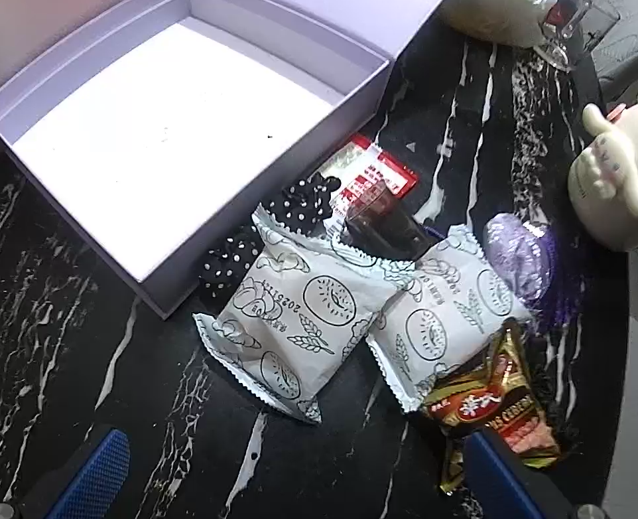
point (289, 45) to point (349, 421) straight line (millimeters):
289
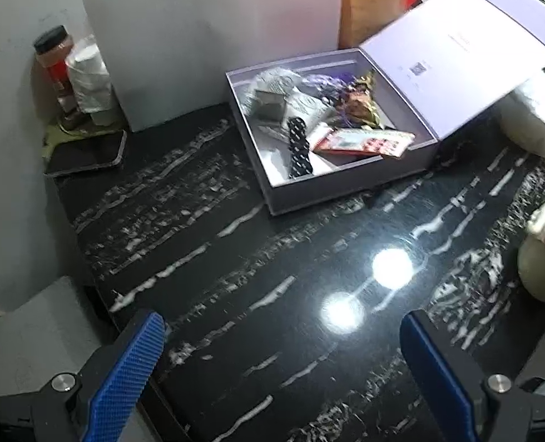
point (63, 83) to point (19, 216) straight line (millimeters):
339
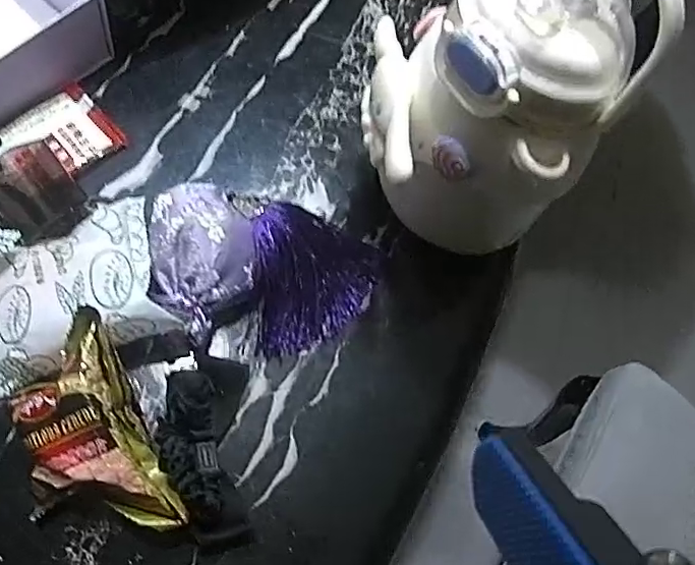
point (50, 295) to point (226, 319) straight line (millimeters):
91
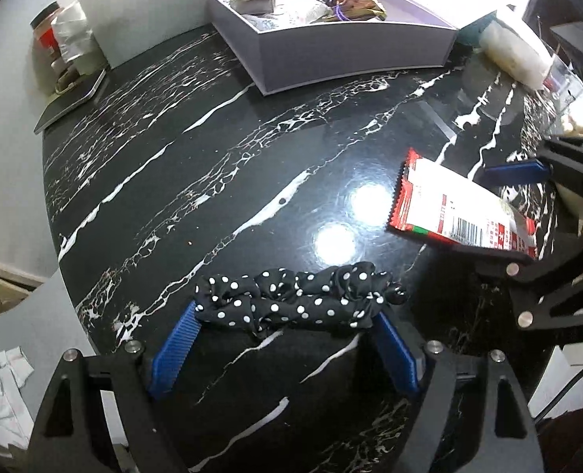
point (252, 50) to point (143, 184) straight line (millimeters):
131
